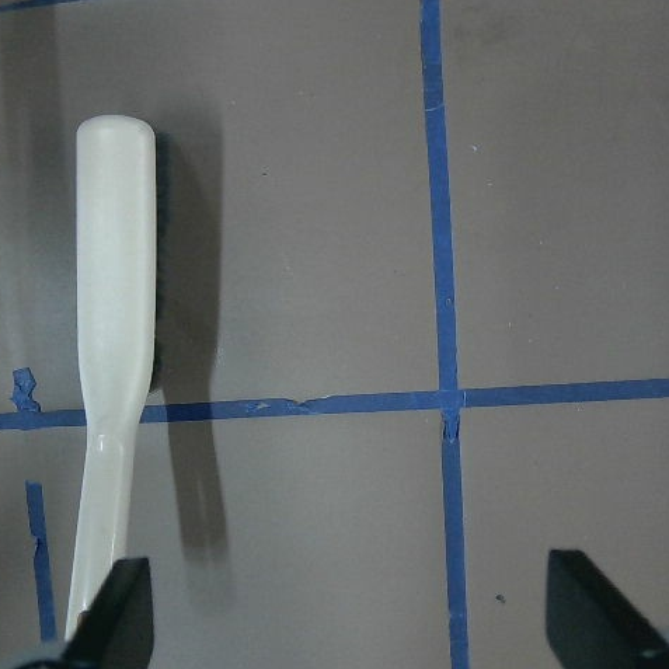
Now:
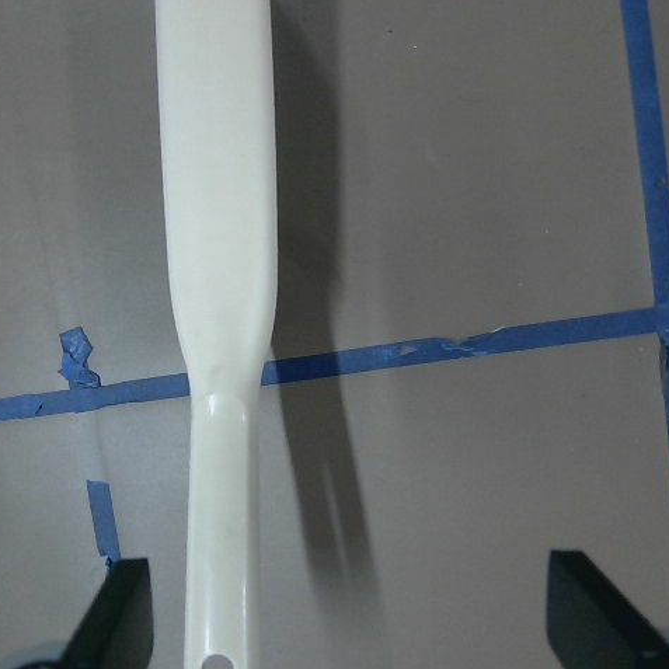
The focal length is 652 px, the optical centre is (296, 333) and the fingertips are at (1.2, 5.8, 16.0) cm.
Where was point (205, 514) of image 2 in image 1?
[90, 516]
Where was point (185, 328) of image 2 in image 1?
[86, 387]
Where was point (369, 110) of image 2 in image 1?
[244, 230]
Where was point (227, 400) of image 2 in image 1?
[111, 439]
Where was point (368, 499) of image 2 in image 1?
[228, 510]
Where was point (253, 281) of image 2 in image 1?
[135, 359]
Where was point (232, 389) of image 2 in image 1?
[114, 432]
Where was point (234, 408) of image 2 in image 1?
[115, 446]
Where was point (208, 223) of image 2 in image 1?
[106, 317]
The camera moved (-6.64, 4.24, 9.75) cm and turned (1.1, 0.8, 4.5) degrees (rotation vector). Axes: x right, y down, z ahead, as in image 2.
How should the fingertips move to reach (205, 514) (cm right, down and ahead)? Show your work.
Same point in image 1: (90, 516)
Lens distortion: small
Without the rotation = (90, 516) rotated by (-1.1, -0.8, -4.5) degrees = (94, 547)
Parallax in x = 94 - 205 = -111 px
Pixels from centre = 94 - 296 = -202 px
Depth = (focal length * move right - pixels from centre * move ahead) / parallax = (652 * (-6.64) - (-202) * 9.75) / (-111) = (-4329.28 - (-1969.5)) / (-111) = -2359.78 / (-111) = 21.3 cm
Right of the camera = (x - centre x) * depth / focal length = (205 - 296) * 21.3 / 652 = -3.0 cm
Down from the camera = (y - centre y) * depth / focal length = (514 - 333) * 21.3 / 652 = 5.9 cm
Offset = (right, down, depth) - fingertips = (-3.0, 5.9, 21.3) - (1.2, 5.8, 16.0) = (-4.2, 0.1, 5.3) cm
Would closing now pinch that exact spot? no
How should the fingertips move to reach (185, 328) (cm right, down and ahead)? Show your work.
Same point in image 1: (86, 387)
Lens distortion: small
Without the rotation = (86, 387) rotated by (-1.1, -0.8, -4.5) degrees = (81, 417)
Parallax in x = 81 - 185 = -104 px
Pixels from centre = 81 - 296 = -215 px
Depth = (focal length * move right - pixels from centre * move ahead) / parallax = (652 * (-6.64) - (-215) * 9.75) / (-104) = (-4329.28 - (-2096.25)) / (-104) = -2233.03 / (-104) = 21.5 cm
Right of the camera = (x - centre x) * depth / focal length = (185 - 296) * 21.5 / 652 = -3.7 cm
Down from the camera = (y - centre y) * depth / focal length = (328 - 333) * 21.5 / 652 = -0.2 cm
Offset = (right, down, depth) - fingertips = (-3.7, -0.2, 21.5) - (1.2, 5.8, 16.0) = (-4.9, -6.0, 5.5) cm
Would closing now pinch that exact spot? no
